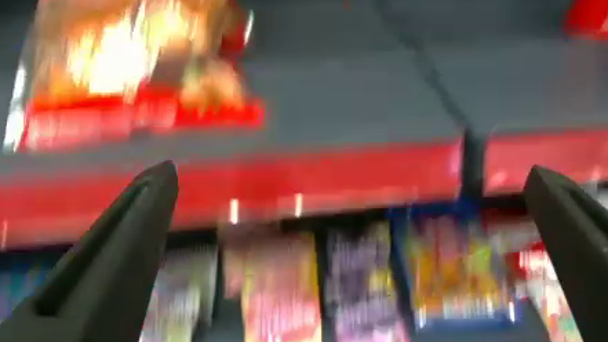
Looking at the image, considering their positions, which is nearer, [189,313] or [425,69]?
[425,69]

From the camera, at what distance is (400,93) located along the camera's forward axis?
1.253 feet

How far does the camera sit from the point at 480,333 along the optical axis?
0.644m

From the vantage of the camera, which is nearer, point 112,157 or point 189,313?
point 112,157

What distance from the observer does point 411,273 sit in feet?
2.268

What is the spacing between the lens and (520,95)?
0.376 meters

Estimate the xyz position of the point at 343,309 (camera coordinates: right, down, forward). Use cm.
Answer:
(6.0, 21.0, 66.8)

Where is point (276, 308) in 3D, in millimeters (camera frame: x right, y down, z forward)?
(-40, 200, 647)

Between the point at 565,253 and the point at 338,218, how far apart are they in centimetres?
68.4

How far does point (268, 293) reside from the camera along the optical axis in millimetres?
660

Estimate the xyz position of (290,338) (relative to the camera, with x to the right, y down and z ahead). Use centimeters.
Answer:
(-2.0, 23.8, 62.7)

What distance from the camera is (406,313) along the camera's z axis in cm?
66.0

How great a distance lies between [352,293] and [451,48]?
1.307 feet

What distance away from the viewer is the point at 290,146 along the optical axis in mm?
325

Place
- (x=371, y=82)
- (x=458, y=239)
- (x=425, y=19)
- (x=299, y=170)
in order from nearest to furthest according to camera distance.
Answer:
1. (x=299, y=170)
2. (x=371, y=82)
3. (x=425, y=19)
4. (x=458, y=239)

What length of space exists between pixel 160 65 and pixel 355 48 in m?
0.196

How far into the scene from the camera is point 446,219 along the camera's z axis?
764mm

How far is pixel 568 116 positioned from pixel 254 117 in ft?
0.804

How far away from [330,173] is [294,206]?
0.035m

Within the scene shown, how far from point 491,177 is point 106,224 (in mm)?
304

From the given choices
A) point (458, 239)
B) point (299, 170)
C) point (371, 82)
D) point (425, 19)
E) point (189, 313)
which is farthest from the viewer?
point (458, 239)

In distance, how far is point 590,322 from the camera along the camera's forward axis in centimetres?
9.3

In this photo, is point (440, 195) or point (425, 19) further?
point (425, 19)
